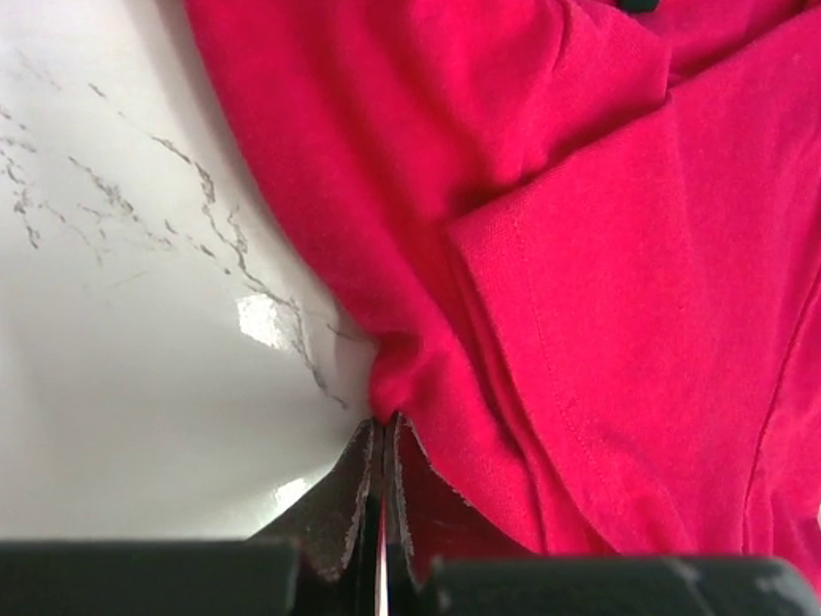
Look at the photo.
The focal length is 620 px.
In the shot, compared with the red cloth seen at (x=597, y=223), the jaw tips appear lower.
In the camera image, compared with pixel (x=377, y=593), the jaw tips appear higher.
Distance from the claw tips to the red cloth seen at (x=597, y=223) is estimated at 76 mm.
